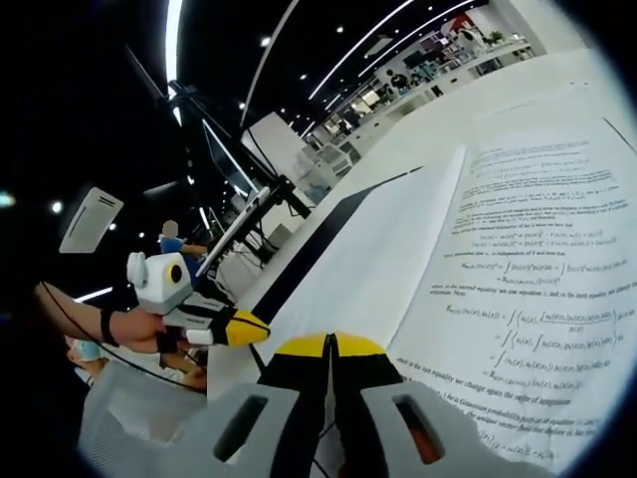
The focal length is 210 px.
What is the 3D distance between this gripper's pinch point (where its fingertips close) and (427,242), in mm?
95

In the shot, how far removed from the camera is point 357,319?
0.14m

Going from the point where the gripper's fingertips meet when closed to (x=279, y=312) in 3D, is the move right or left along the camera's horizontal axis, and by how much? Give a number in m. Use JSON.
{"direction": "left", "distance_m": 0.063}

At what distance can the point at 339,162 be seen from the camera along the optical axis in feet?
10.15

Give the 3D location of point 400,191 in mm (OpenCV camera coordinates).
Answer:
(94, -66, 250)

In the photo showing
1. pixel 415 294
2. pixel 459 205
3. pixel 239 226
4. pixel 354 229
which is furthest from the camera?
pixel 239 226

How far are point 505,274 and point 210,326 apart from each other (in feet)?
0.84

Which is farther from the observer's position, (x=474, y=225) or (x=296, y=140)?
(x=296, y=140)

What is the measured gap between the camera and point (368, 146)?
2.53 metres

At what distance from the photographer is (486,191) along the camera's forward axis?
4.80 inches

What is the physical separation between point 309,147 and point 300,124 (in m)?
2.10

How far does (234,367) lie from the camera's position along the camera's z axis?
0.23 meters

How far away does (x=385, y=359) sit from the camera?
0.08 m

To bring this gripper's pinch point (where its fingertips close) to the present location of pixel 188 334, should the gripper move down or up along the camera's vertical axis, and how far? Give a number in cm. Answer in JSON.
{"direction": "down", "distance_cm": 3.5}

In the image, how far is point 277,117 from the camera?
14.028ft

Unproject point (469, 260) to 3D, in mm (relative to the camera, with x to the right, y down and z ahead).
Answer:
(82, 9, 101)

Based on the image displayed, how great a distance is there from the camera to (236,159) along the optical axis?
409mm

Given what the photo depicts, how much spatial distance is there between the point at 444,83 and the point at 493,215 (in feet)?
7.38

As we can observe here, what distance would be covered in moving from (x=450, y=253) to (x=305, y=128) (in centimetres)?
591.4

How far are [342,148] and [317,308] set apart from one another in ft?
10.51

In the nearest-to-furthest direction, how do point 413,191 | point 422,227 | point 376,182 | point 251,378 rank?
point 422,227, point 251,378, point 413,191, point 376,182

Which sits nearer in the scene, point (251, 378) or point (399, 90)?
point (251, 378)

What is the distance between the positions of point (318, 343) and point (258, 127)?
503.0 centimetres

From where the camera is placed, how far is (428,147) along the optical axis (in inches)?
12.05

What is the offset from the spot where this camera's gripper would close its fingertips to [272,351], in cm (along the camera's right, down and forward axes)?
(-5.9, 4.7, 6.4)

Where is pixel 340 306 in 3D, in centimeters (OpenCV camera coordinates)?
(1.2, 5.1, 16.7)

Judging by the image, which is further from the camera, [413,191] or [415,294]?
[413,191]
